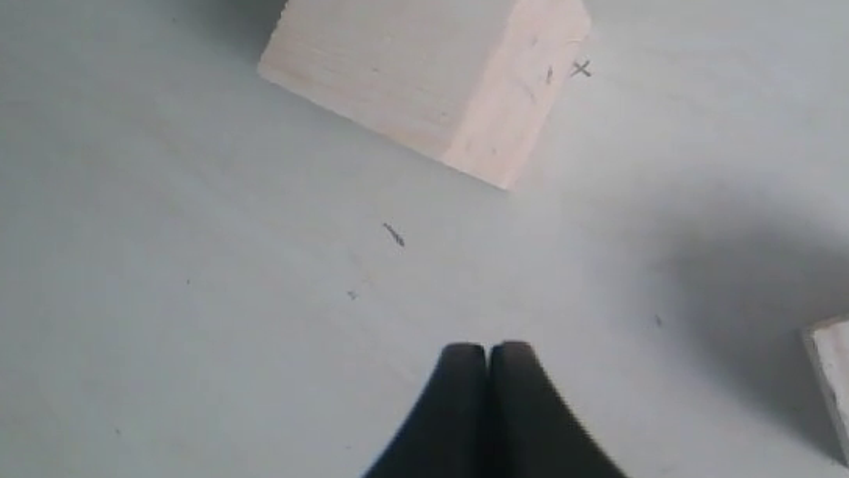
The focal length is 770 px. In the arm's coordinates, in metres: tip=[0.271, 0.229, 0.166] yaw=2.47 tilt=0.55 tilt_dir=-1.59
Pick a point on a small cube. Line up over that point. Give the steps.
Small cube: at (434, 25)
Spot straight below the gripper: (643, 311)
Gap right in the image ≈ -0.058 m
Gap up in the image ≈ 0.096 m
Image right, in the arm's axes = (cos(yaw), sin(yaw)) = (cos(2.47), sin(2.47)) = (-0.783, 0.622)
Image up, in the arm's axes = (-sin(yaw), cos(yaw)) = (-0.622, -0.783)
Move = gap right × image right + gap up × image up = -0.058 × (-0.783, 0.622) + 0.096 × (-0.622, -0.783) = (-0.014, -0.111) m
Target = tip + move = (0.271, 0.229) + (-0.014, -0.111) = (0.257, 0.118) m
Distance to move = √((-0.014)² + (-0.111)²) = 0.112 m
Lined up before moving (within 0.02 m)? 0.112 ≥ 0.02, so no
